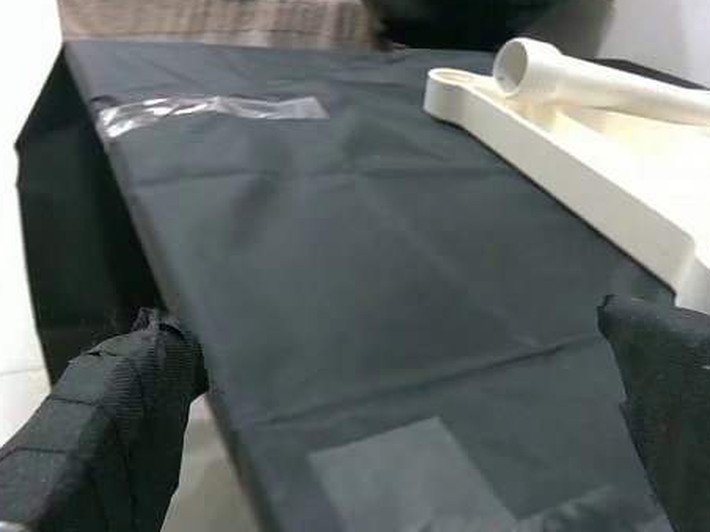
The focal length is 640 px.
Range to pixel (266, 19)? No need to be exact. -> about 1.11m
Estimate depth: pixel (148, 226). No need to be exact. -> about 0.34m
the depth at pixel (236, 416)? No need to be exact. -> about 0.22m
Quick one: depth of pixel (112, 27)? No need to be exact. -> about 1.02m
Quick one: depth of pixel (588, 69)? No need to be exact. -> about 0.51m
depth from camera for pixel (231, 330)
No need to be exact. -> about 0.26m
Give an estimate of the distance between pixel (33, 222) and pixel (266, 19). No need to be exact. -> about 0.59m
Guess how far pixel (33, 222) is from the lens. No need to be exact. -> about 0.71m
